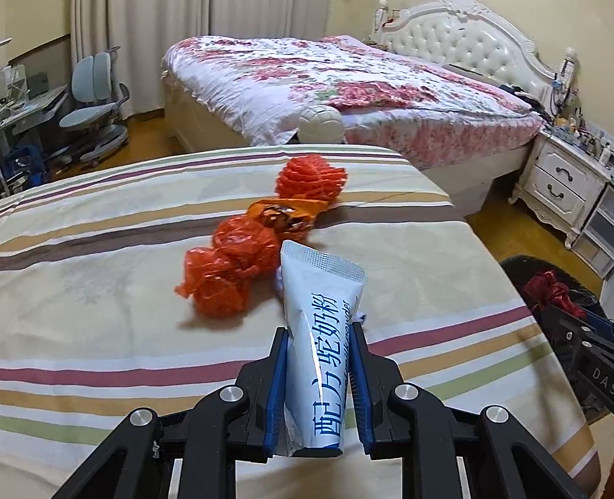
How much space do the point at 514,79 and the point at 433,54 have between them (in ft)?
2.43

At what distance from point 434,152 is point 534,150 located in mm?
1114

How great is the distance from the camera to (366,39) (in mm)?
2506

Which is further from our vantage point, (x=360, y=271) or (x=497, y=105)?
(x=497, y=105)

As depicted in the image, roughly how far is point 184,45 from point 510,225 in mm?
2176

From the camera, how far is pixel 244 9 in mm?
2058

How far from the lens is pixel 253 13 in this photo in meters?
2.13

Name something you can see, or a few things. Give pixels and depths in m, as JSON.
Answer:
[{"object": "striped bed cover", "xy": [68, 325], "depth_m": 0.175}]

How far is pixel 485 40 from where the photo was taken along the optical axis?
154.1cm

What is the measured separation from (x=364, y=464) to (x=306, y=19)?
11.078ft

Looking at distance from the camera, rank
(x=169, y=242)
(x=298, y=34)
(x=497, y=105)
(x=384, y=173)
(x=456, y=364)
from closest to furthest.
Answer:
1. (x=456, y=364)
2. (x=169, y=242)
3. (x=384, y=173)
4. (x=497, y=105)
5. (x=298, y=34)

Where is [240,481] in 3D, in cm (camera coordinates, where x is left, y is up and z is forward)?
(3.6, -11.9, 12.0)

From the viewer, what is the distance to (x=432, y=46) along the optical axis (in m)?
1.93

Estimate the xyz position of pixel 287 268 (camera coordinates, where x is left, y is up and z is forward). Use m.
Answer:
(0.008, -0.008, 0.128)

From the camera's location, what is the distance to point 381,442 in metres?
0.06

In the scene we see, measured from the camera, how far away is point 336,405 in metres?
0.09

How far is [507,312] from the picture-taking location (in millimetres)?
215

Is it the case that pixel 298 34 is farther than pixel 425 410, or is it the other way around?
pixel 298 34
